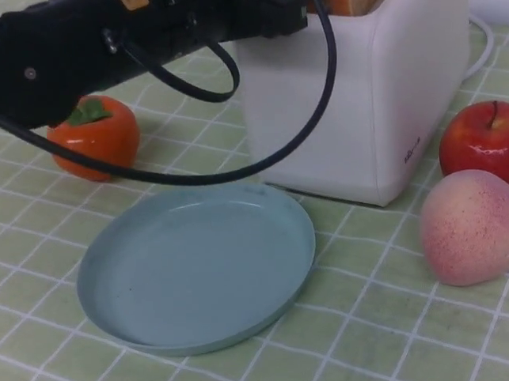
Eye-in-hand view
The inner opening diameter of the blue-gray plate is 17.6 cm.
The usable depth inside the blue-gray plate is 1.4 cm.
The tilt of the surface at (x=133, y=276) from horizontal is 4 deg.
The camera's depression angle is 37 deg.
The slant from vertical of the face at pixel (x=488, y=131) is 72 deg.
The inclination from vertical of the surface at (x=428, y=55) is 0 deg.
